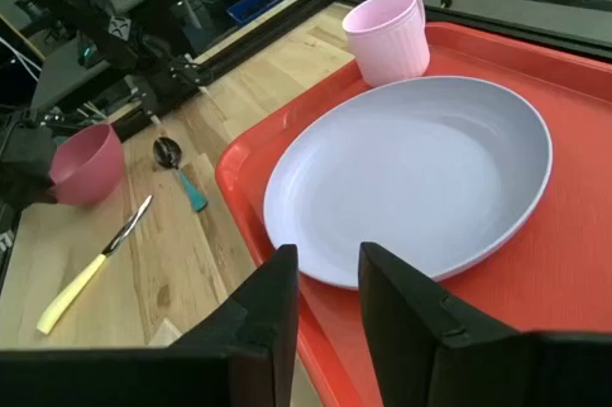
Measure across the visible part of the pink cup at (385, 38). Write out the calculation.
Physical span ≈ 8.3 cm
Edges: (349, 47), (424, 29)
Apparent span = sqrt((424 - 349)^2 + (47 - 29)^2) = 77 px
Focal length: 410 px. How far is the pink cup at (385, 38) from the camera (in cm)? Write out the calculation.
Depth = focal length * physical span / apparent span = 410 * 8.3 / 77 = 44.2 cm
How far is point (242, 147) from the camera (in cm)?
53.7
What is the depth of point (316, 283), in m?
0.35
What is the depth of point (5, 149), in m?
0.48
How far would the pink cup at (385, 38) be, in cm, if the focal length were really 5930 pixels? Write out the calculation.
Depth = focal length * physical span / apparent span = 5930 * 8.3 / 77 = 639.2 cm
